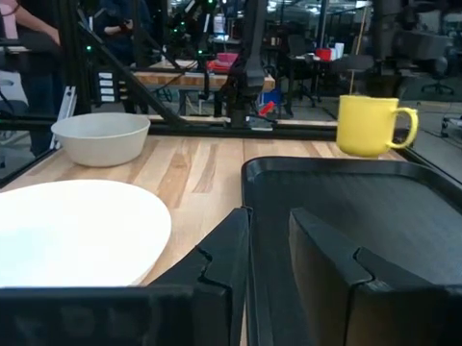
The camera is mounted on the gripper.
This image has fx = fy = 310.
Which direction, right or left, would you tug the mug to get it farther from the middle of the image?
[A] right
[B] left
[A] right
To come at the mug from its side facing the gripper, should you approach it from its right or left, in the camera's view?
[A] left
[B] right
[A] left
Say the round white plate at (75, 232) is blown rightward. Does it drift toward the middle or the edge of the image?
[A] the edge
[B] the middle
[B] the middle
